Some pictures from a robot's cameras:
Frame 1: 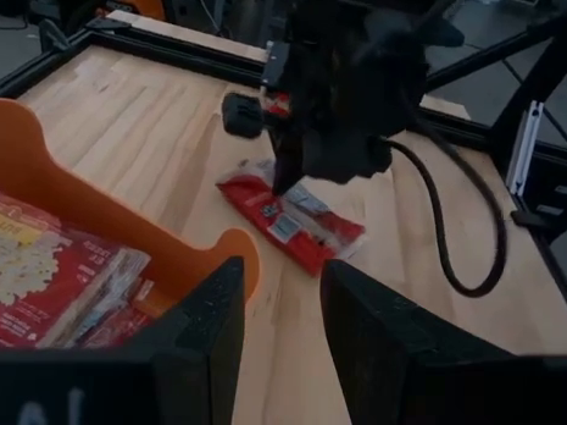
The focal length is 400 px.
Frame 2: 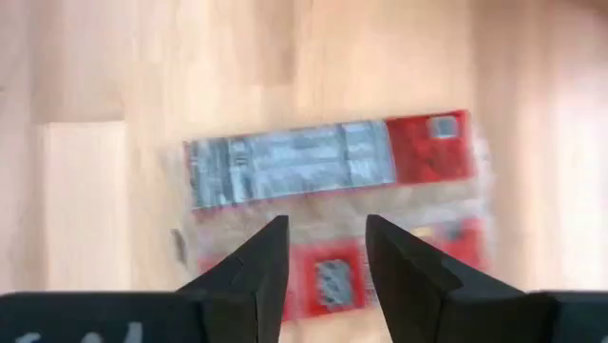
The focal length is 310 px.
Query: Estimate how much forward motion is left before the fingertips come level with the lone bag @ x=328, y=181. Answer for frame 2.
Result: ~7.7cm.
